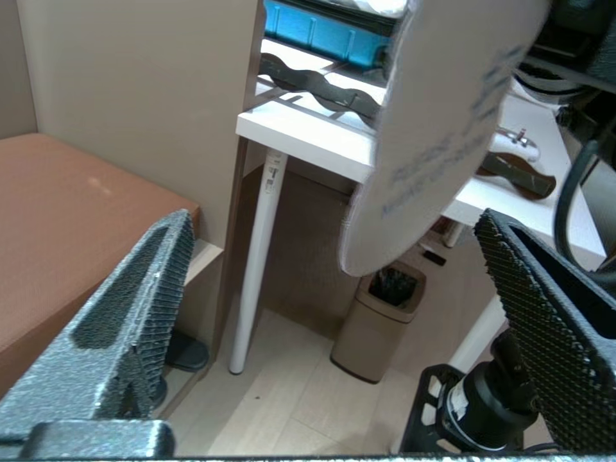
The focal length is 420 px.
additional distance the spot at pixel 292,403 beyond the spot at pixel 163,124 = 285 millimeters.
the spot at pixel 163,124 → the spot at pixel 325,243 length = 953 millimeters.
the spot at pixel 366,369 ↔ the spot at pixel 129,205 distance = 757 millimeters.
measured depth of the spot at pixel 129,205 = 755 millimeters.
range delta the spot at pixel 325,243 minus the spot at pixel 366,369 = 480 millimeters.
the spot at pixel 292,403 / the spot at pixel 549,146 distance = 837 millimeters.
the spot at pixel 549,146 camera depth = 870 millimeters.
